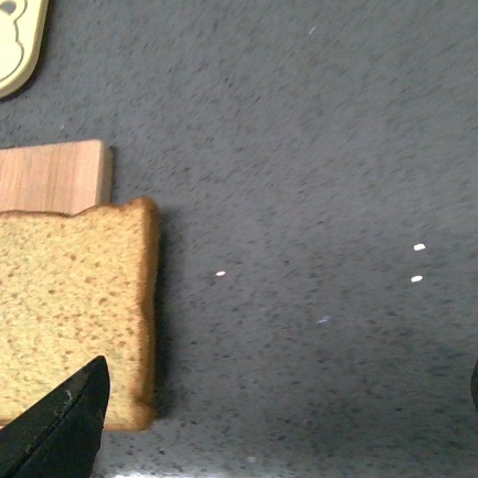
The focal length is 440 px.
Operator: I need the distance from the fingertips to the slice at (9, 298). Use centimetres.
Robot: 18.6 centimeters.
